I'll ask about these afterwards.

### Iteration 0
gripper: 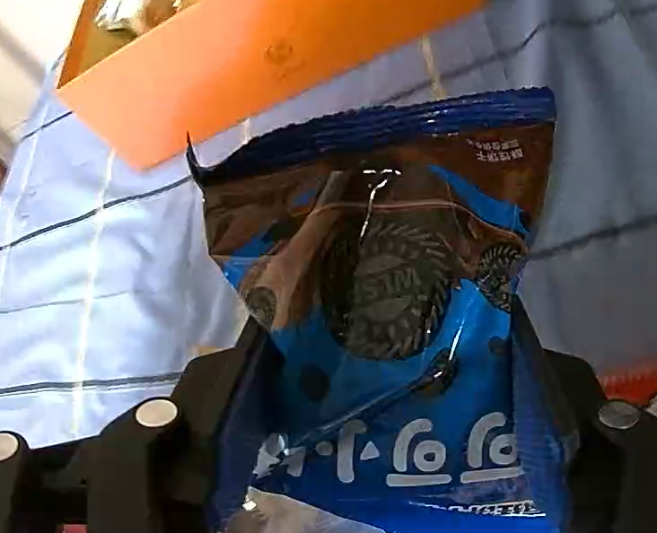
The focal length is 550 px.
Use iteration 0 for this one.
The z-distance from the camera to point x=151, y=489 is 7 cm.

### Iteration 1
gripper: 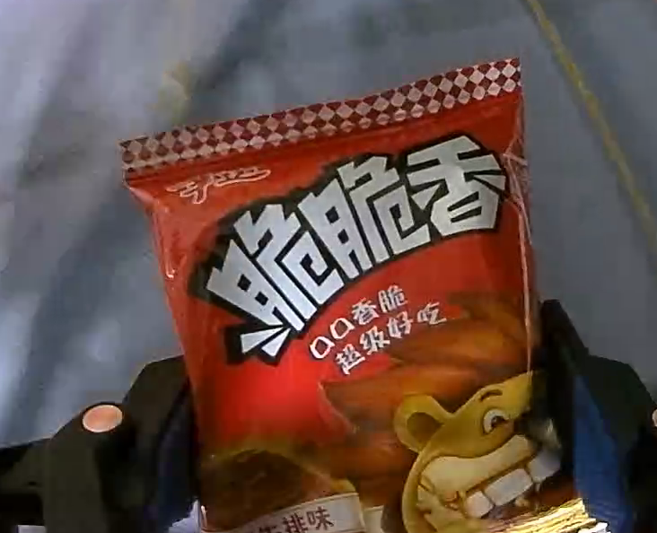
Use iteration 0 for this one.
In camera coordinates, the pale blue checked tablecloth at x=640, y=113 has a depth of 29 cm.
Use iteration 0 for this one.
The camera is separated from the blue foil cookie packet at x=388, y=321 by 11 cm.
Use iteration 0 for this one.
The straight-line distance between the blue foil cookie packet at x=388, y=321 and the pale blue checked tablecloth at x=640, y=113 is 28 cm.
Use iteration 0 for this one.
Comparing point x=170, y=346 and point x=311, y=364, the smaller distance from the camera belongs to point x=311, y=364.
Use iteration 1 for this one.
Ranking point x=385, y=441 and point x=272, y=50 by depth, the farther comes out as point x=272, y=50.
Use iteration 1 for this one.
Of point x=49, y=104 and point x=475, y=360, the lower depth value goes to point x=475, y=360.
